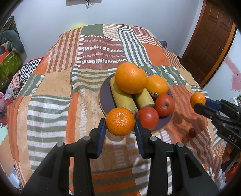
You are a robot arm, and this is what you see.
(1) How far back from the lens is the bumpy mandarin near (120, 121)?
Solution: ~10.1 centimeters
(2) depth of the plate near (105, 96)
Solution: ~20.8 centimeters
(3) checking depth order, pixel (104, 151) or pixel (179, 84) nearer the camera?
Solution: Pixel (104, 151)
